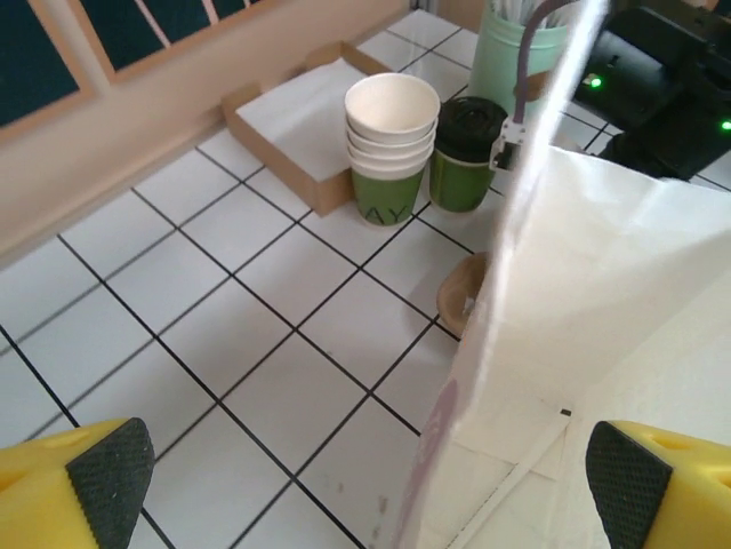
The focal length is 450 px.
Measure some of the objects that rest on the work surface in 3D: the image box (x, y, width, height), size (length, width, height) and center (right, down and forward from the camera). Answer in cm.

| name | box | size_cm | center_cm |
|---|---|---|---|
| green paper cup | [352, 166, 72, 60] | [7.1, 2.1, 8.2] | [2.2, -7.4, 49.6] |

